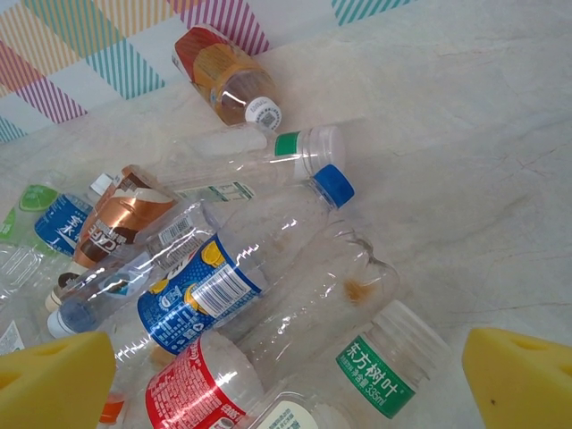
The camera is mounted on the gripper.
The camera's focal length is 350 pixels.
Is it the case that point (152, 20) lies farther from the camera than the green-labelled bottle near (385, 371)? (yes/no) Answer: yes
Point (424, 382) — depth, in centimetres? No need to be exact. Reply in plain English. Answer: The depth of point (424, 382) is 20 centimetres.
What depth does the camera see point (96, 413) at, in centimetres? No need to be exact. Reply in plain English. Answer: Relative to the camera, point (96, 413) sits at a depth of 9 centimetres.
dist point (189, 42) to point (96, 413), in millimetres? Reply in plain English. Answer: Straight-line distance, point (189, 42) to point (96, 413): 395 millimetres.
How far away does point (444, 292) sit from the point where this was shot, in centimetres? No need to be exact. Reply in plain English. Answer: The camera sees point (444, 292) at a depth of 22 centimetres.
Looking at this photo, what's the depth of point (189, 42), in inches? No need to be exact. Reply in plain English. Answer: From the viewpoint of this photo, point (189, 42) is 15 inches away.
